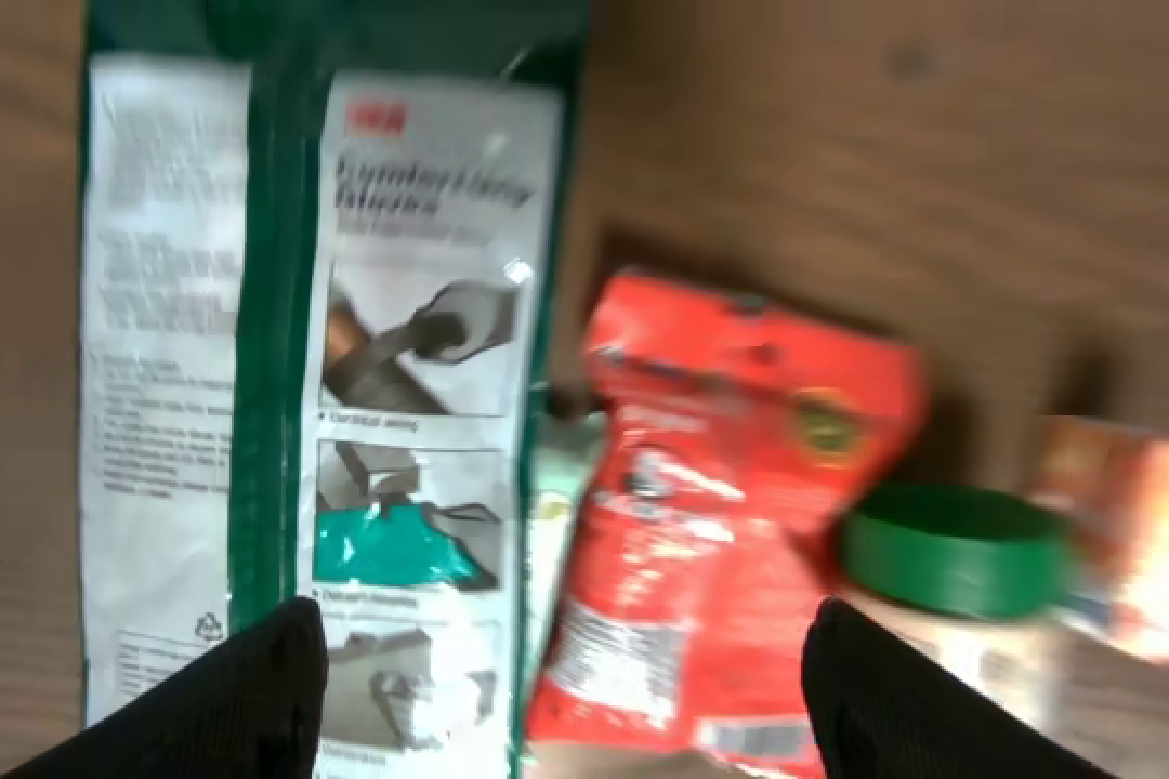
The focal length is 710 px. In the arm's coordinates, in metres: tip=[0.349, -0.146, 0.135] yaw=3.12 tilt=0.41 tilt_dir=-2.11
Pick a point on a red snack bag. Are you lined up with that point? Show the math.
Red snack bag: at (763, 399)
Going straight down, the gripper lands at: (481, 477)
Offset right in the picture ~ 0.089 m
Offset up in the picture ~ 0.019 m
Picture right, in the arm's axes = (cos(yaw), sin(yaw)) = (cos(3.12), sin(3.12)) = (-1.000, 0.022)
Picture up, in the arm's axes = (-sin(yaw), cos(yaw)) = (-0.022, -1.000)
Move = offset right * picture right + offset up * picture up = 0.089 * (-1.000, 0.022) + 0.019 * (-0.022, -1.000) = (-0.089, -0.017) m
Goal = tip + move = (0.349, -0.146) + (-0.089, -0.017) = (0.260, -0.163) m
Distance to move = sqrt((-0.089)**2 + (-0.017)**2) = 0.091 m
Lined up (within 0.02 m)? 0.091 >= 0.02, so no
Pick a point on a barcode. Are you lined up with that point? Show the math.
Barcode: at (773, 743)
Going straight down, the gripper lands at: (481, 477)
Offset right in the picture ~ 0.098 m
Offset up in the picture ~ -0.098 m
Picture right, in the arm's axes = (cos(yaw), sin(yaw)) = (cos(3.12), sin(3.12)) = (-1.000, 0.022)
Picture up, in the arm's axes = (-sin(yaw), cos(yaw)) = (-0.022, -1.000)
Move = offset right * picture right + offset up * picture up = 0.098 * (-1.000, 0.022) + (-0.098) * (-0.022, -1.000) = (-0.096, 0.100) m
Goal = tip + move = (0.349, -0.146) + (-0.096, 0.100) = (0.253, -0.046) m
Distance to move = sqrt((-0.096)**2 + 0.100**2) = 0.139 m
Lined up (within 0.02 m)? 0.139 >= 0.02, so no
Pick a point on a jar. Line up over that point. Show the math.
Jar: at (955, 555)
Going straight down, the gripper lands at: (481, 477)
Offset right in the picture ~ 0.135 m
Offset up in the picture ~ -0.024 m
Picture right, in the arm's axes = (cos(yaw), sin(yaw)) = (cos(3.12), sin(3.12)) = (-1.000, 0.022)
Picture up, in the arm's axes = (-sin(yaw), cos(yaw)) = (-0.022, -1.000)
Move = offset right * picture right + offset up * picture up = 0.135 * (-1.000, 0.022) + (-0.024) * (-0.022, -1.000) = (-0.134, 0.027) m
Goal = tip + move = (0.349, -0.146) + (-0.134, 0.027) = (0.215, -0.119) m
Distance to move = sqrt((-0.134)**2 + 0.027**2) = 0.137 m
Already lined up (within 0.02 m)? 0.137 >= 0.02, so no
